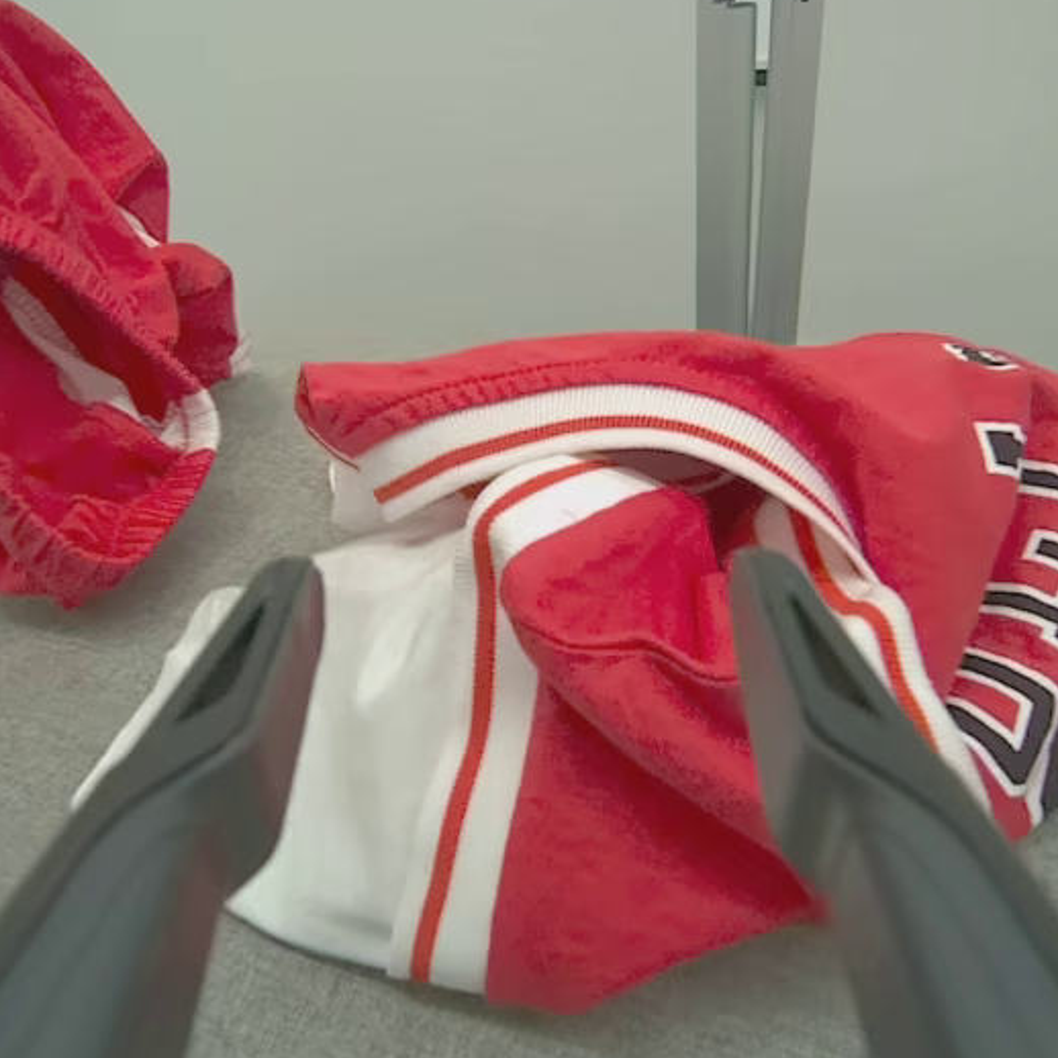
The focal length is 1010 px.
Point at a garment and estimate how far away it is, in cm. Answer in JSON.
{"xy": [519, 858], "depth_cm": 17.2}
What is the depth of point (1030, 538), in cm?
22.0
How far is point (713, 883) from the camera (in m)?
0.165
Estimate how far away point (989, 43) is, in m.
0.587
